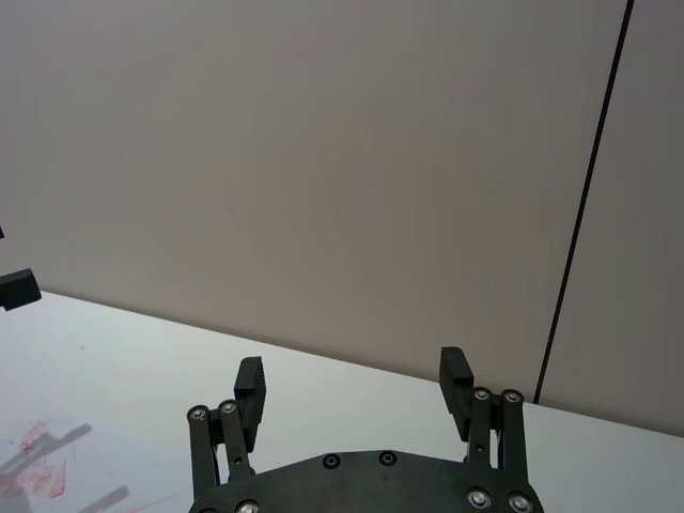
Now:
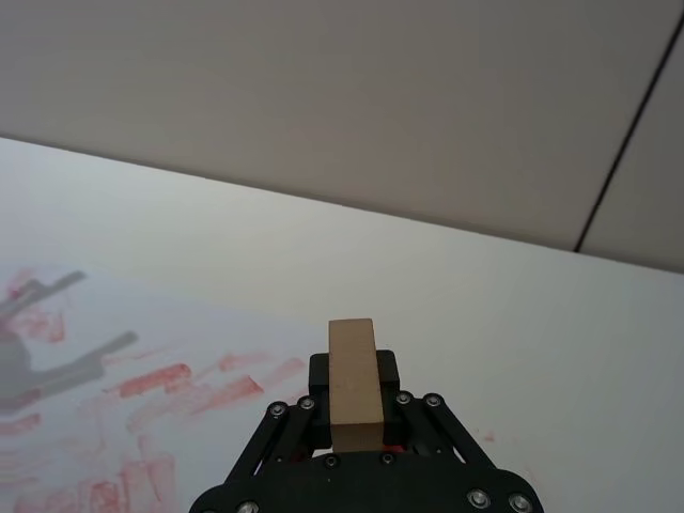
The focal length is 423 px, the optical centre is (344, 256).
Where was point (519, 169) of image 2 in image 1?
[474, 330]
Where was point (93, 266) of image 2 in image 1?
[100, 419]
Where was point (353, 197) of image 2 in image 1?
[335, 349]
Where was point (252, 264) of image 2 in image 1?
hidden
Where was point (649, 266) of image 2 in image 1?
[602, 418]
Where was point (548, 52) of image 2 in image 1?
[481, 242]
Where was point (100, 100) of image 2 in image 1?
[126, 264]
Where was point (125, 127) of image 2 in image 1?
[144, 285]
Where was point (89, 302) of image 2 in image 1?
[91, 456]
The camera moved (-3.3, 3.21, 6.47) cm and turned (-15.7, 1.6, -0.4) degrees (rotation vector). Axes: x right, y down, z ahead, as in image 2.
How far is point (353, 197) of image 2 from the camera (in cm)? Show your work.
In image 1: (335, 349)
Lens distortion: small
Corrected for the turn = (335, 349) rotated by (15.7, -1.6, 0.4) degrees = (323, 232)
Shift in y = 232 - 197 = 35 px
Pixels from centre = 232 - 256 = -24 px
Depth = (focal length * move down - pixels from centre * move ahead) / shift = (423 * 3.21 - (-24) * 6.47) / 35 = (1357.83 - (-155.28)) / 35 = 1513.11 / 35 = 43.2 cm
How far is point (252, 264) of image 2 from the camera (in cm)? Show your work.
In image 1: hidden, so can't triangulate
Depth by eye: about 35.8 cm
